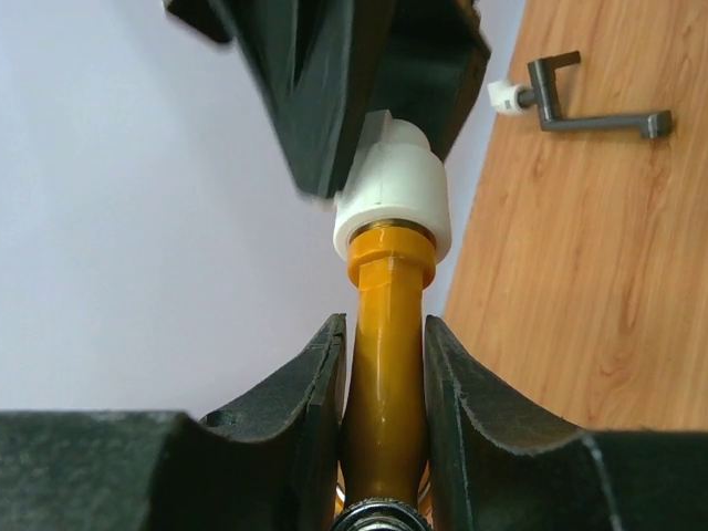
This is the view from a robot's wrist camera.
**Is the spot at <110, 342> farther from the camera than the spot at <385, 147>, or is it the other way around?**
the spot at <110, 342>

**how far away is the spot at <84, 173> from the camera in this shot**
63.2 centimeters

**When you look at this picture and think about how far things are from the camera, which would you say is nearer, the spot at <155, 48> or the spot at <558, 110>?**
the spot at <558, 110>

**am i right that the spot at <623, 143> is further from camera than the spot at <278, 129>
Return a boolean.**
true

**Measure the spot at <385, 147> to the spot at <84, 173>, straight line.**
58.8 centimeters

